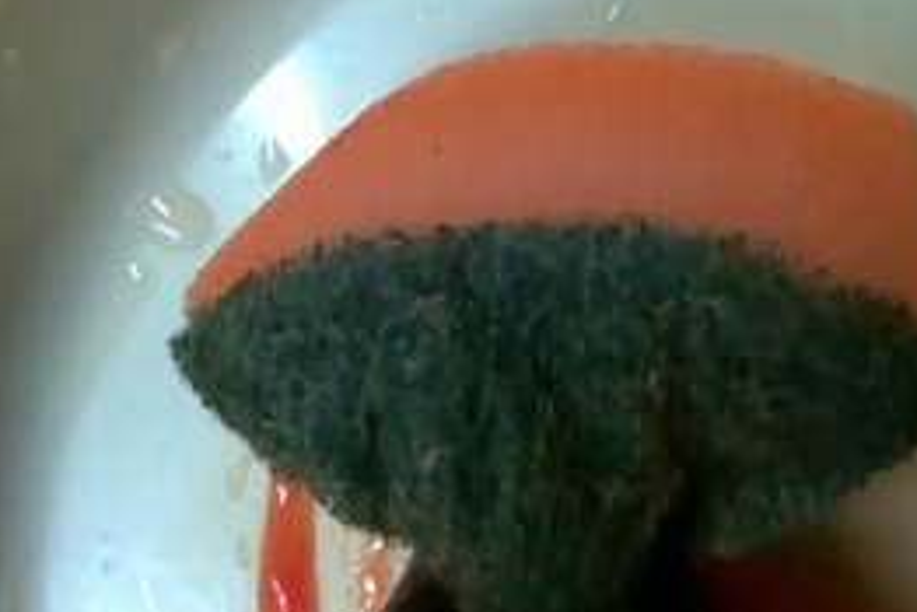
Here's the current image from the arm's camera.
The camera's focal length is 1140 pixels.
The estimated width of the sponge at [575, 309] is 5 cm.
